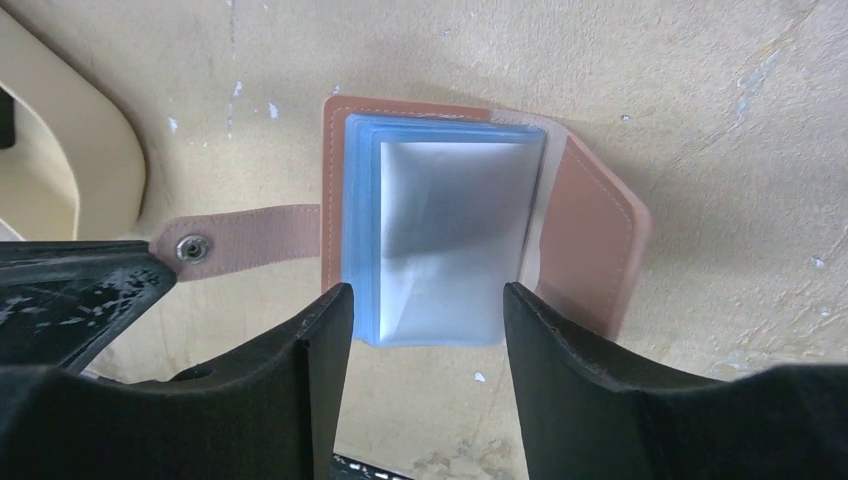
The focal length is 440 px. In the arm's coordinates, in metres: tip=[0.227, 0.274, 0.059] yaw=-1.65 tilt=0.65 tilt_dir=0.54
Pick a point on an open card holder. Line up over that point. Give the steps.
Open card holder: pixel (590, 240)
Going straight down, the gripper lands at: (450, 268)
Error right in the image ≈ 0.050 m
Error up in the image ≈ 0.024 m
Image right, in the arm's axes = (cos(yaw), sin(yaw)) = (cos(-1.65), sin(-1.65)) = (-0.079, -0.997)
Image up, in the arm's axes = (-sin(yaw), cos(yaw)) = (0.997, -0.079)
Move = error right × image right + error up × image up = 0.050 × (-0.079, -0.997) + 0.024 × (0.997, -0.079) = (0.020, -0.052) m
Goal = tip + move = (0.227, 0.274) + (0.020, -0.052) = (0.247, 0.222) m
Length of the move = √(0.020² + (-0.052)²) = 0.056 m
Lined up already (within 0.02 m)? 0.056 ≥ 0.02, so no
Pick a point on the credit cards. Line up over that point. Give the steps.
Credit cards: pixel (450, 230)
Going straight down, the gripper lands at: (450, 268)
Error right in the image ≈ 0.001 m
Error up in the image ≈ 0.015 m
Image right, in the arm's axes = (cos(yaw), sin(yaw)) = (cos(-1.65), sin(-1.65)) = (-0.079, -0.997)
Image up, in the arm's axes = (-sin(yaw), cos(yaw)) = (0.997, -0.079)
Move = error right × image right + error up × image up = 0.001 × (-0.079, -0.997) + 0.015 × (0.997, -0.079) = (0.015, -0.002) m
Goal = tip + move = (0.227, 0.274) + (0.015, -0.002) = (0.242, 0.272) m
Length of the move = √(0.015² + (-0.002)²) = 0.015 m
Lined up already (within 0.02 m)? 0.015 < 0.02, so yes
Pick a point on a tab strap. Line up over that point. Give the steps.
Tab strap: pixel (260, 240)
Going straight down, the gripper lands at: (450, 268)
Error right in the image ≈ -0.056 m
Error up in the image ≈ 0.016 m
Image right, in the arm's axes = (cos(yaw), sin(yaw)) = (cos(-1.65), sin(-1.65)) = (-0.079, -0.997)
Image up, in the arm's axes = (-sin(yaw), cos(yaw)) = (0.997, -0.079)
Move = error right × image right + error up × image up = -0.056 × (-0.079, -0.997) + 0.016 × (0.997, -0.079) = (0.020, 0.055) m
Goal = tip + move = (0.227, 0.274) + (0.020, 0.055) = (0.247, 0.329) m
Length of the move = √(0.020² + 0.055²) = 0.059 m
Lined up already (within 0.02 m)? 0.059 ≥ 0.02, so no
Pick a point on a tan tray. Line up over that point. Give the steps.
Tan tray: pixel (70, 140)
Going straight down, the gripper lands at: (450, 268)
Error right in the image ≈ -0.191 m
Error up in the image ≈ 0.041 m
Image right, in the arm's axes = (cos(yaw), sin(yaw)) = (cos(-1.65), sin(-1.65)) = (-0.079, -0.997)
Image up, in the arm's axes = (-sin(yaw), cos(yaw)) = (0.997, -0.079)
Move = error right × image right + error up × image up = -0.191 × (-0.079, -0.997) + 0.041 × (0.997, -0.079) = (0.056, 0.187) m
Goal = tip + move = (0.227, 0.274) + (0.056, 0.187) = (0.283, 0.461) m
Length of the move = √(0.056² + 0.187²) = 0.195 m
Lined up already (within 0.02 m)? 0.195 ≥ 0.02, so no
